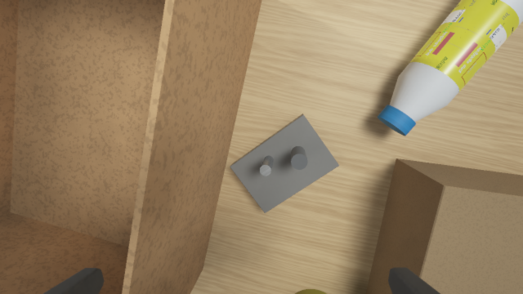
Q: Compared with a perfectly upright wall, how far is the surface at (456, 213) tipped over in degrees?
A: about 90°
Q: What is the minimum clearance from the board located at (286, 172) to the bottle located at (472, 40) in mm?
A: about 54 mm
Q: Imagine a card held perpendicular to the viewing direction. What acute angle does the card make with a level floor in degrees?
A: about 12°
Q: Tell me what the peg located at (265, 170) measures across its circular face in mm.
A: about 10 mm
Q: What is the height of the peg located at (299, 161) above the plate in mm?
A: about 37 mm
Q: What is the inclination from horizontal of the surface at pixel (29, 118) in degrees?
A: about 0°
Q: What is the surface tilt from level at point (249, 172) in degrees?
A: about 0°
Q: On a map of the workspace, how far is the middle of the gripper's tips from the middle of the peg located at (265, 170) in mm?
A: about 5 mm
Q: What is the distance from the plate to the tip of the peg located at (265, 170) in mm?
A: about 38 mm
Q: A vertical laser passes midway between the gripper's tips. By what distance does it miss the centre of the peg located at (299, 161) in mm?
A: about 27 mm
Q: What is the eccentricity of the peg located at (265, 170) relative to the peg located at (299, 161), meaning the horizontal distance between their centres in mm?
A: about 31 mm
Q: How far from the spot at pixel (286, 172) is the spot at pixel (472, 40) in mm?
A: about 186 mm
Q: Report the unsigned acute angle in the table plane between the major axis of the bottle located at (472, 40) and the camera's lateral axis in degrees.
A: about 54°
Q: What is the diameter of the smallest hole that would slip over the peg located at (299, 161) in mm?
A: about 14 mm
